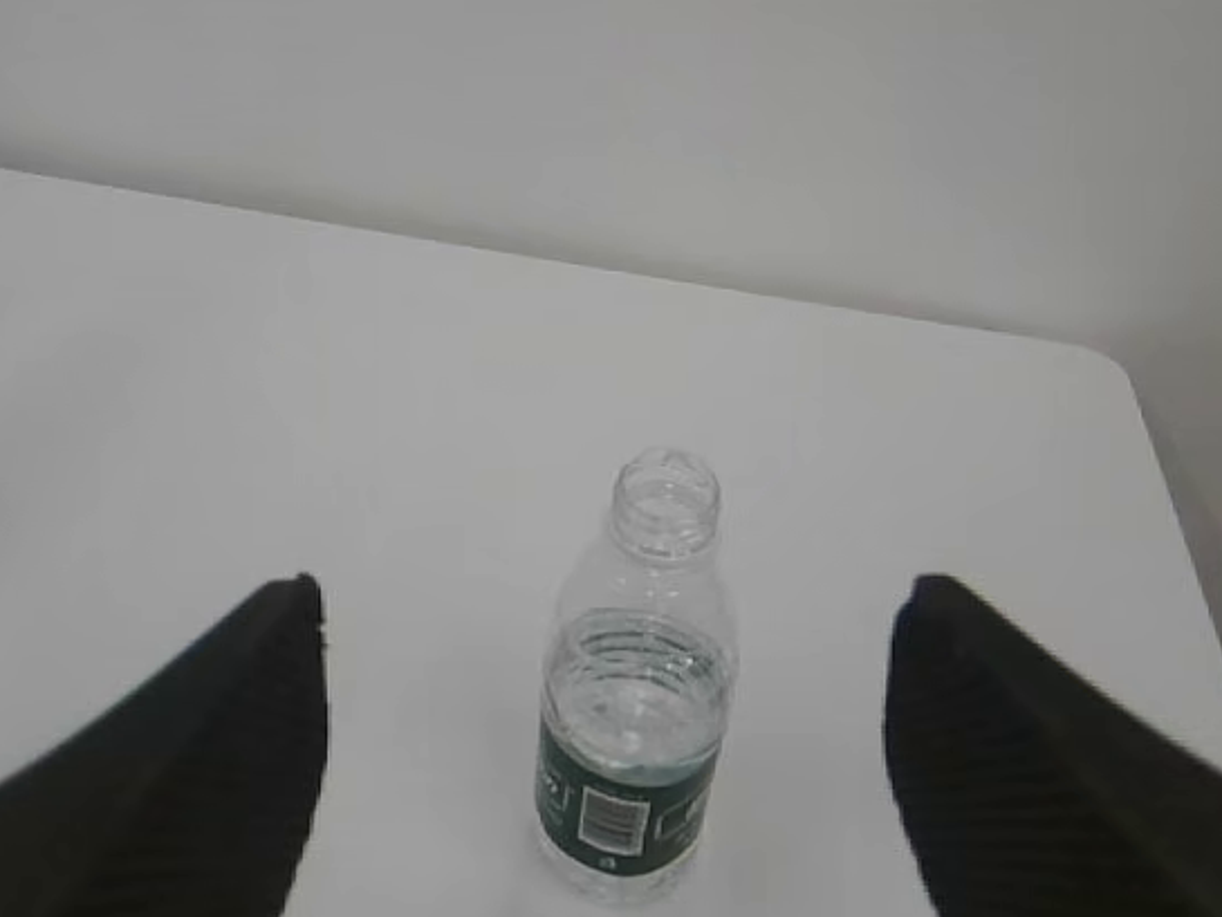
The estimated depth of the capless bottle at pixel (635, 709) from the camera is 32cm.
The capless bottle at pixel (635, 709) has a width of 6cm.
